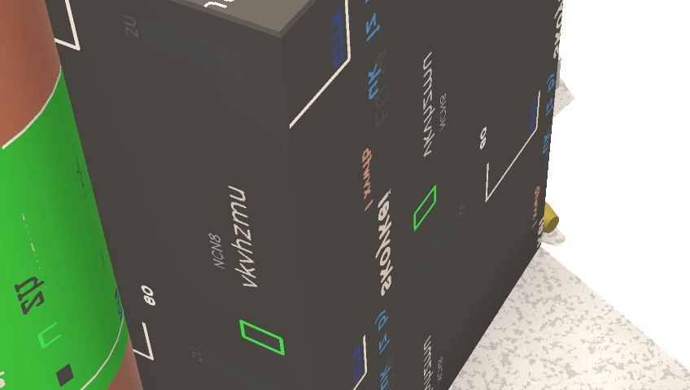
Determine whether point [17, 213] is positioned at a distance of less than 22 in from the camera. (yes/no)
yes
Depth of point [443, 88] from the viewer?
14.2 in
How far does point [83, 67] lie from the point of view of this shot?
12.3 in
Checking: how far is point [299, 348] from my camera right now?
13.6 in
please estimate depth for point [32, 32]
13.2 in
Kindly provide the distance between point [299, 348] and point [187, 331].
1.6 in
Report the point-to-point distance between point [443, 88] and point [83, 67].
4.0 in
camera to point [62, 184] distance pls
14.4 in
